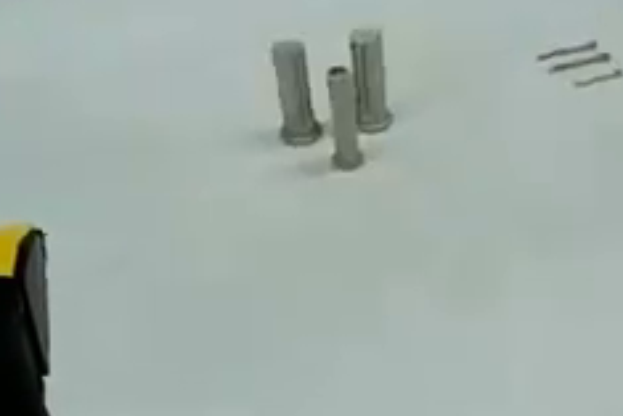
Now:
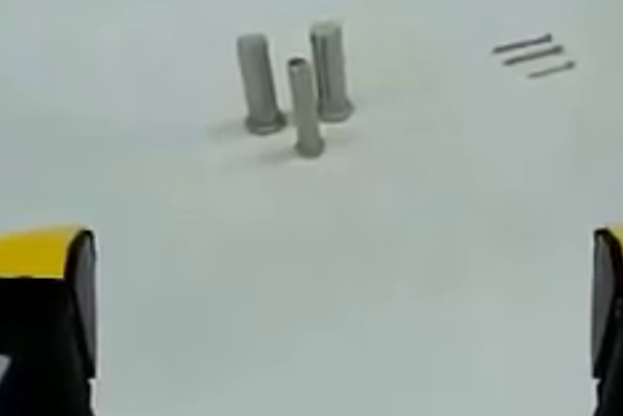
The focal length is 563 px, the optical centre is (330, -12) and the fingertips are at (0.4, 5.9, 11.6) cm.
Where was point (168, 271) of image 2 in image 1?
[195, 282]
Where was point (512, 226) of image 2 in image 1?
[556, 236]
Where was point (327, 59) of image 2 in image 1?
[366, 67]
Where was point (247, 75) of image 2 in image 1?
[282, 83]
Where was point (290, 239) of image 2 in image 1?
[326, 253]
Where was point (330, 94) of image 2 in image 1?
[368, 103]
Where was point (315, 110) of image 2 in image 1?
[354, 120]
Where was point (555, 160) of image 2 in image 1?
[600, 168]
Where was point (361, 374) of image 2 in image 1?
[398, 391]
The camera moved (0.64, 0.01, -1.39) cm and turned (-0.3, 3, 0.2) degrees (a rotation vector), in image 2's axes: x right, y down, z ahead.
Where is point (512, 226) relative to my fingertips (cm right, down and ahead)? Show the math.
In image 1: (556, 236)
Lens distortion: too large to triangulate
Depth by eye ≈ 26.5 cm
Right of the camera ≈ 9.6 cm
Down from the camera ≈ 12.5 cm
Offset = (right, down, depth) - fingertips = (9.6, 12.5, 26.5) - (0.4, 5.9, 11.6) = (9.2, 6.6, 14.9) cm
Is that point where the fingertips would close? no
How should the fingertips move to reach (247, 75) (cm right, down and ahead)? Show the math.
In image 1: (282, 83)
Lens distortion: small
Corrected for the turn = (282, 83) rotated by (0.3, -3, -0.2) degrees = (253, 81)
Shift in x = 253 - 247 = 6 px, too small to triangulate
Depth by eye ≈ 34.1 cm
Right of the camera = (x - centre x) · depth / focal length = (247 - 330) · 34.1 / 563 = -5.0 cm
Down from the camera = (y - centre y) · depth / focal length = (75 - (-12)) · 34.1 / 563 = 5.3 cm
Offset = (right, down, depth) - fingertips = (-5.0, 5.3, 34.1) - (0.4, 5.9, 11.6) = (-5.4, -0.6, 22.5) cm
Is that point where the fingertips would close? no
